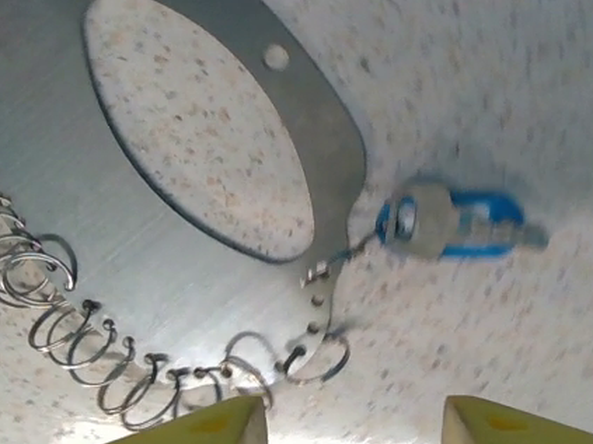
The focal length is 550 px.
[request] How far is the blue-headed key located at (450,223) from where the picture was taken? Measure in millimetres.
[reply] 180 mm
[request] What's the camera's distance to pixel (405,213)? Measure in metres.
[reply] 0.182 m
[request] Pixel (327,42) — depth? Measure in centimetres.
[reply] 18.4 cm
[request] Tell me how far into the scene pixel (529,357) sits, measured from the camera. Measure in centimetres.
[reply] 17.8 cm
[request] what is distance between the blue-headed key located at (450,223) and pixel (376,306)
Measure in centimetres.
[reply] 3.8 cm
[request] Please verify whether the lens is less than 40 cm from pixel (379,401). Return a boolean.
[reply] True
